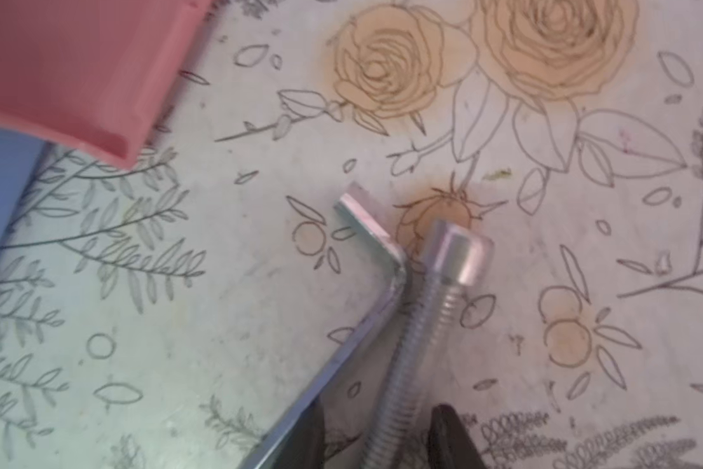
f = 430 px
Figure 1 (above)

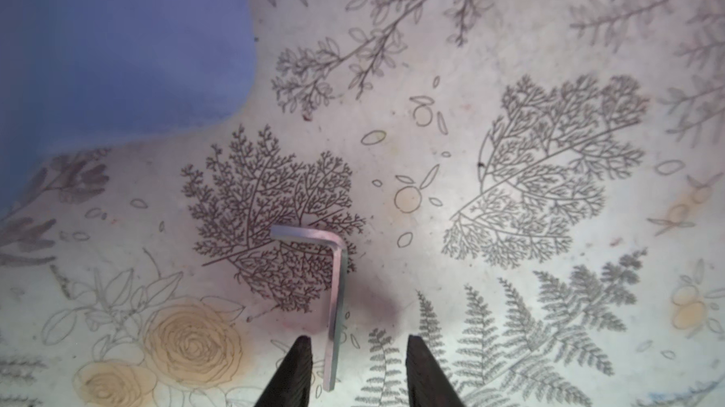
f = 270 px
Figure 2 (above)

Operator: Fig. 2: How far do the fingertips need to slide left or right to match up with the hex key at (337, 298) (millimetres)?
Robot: left 7 millimeters
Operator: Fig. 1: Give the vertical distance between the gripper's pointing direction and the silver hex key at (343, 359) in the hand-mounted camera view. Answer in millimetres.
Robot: up 10 millimeters
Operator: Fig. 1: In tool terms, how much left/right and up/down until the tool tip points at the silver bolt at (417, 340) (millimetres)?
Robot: right 11 millimeters, up 14 millimeters
